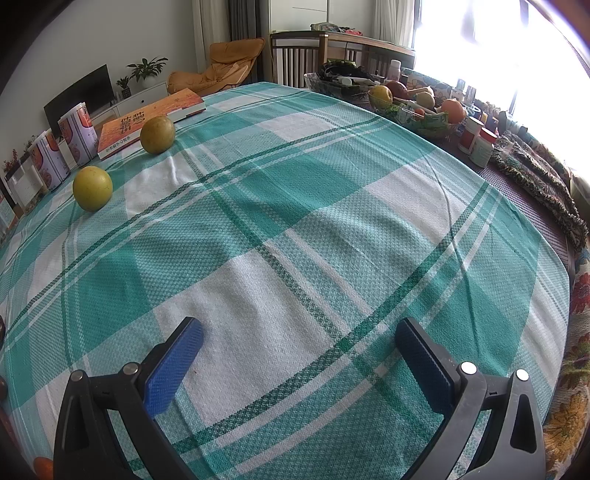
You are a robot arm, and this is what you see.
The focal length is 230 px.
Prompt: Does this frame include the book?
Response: yes

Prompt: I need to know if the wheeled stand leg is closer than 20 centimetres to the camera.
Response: no wheeled stand leg visible

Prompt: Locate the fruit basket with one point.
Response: (417,111)

